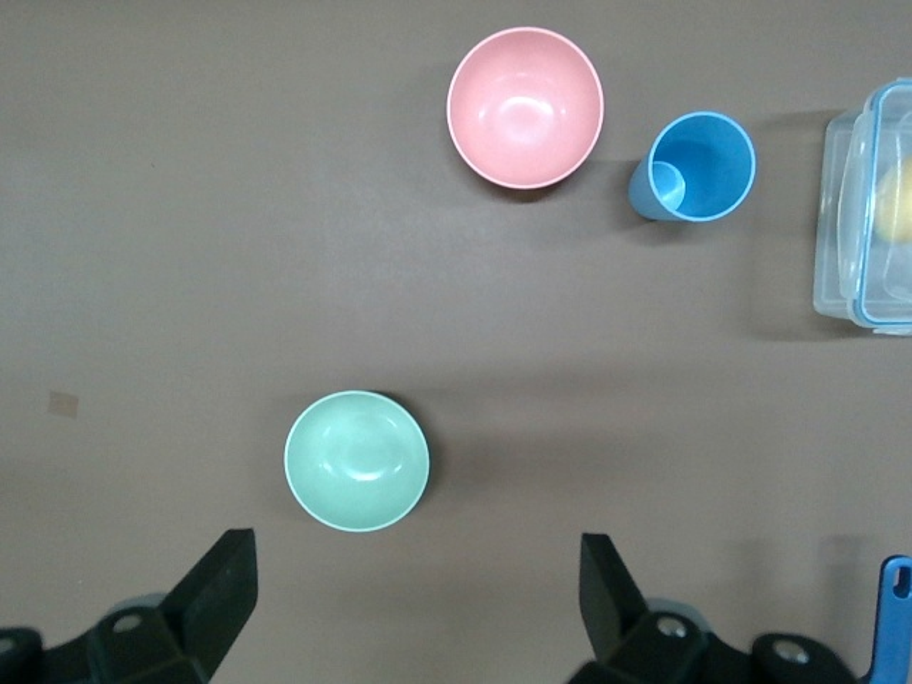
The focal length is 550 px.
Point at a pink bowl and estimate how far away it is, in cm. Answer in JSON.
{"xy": [523, 104], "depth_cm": 51.8}
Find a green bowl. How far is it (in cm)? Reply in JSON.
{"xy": [356, 460], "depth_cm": 55.8}
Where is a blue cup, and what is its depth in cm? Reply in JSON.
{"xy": [700, 168], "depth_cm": 49.9}
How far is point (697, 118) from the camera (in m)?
0.428
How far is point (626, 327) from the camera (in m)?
0.549
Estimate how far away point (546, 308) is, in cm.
54.9
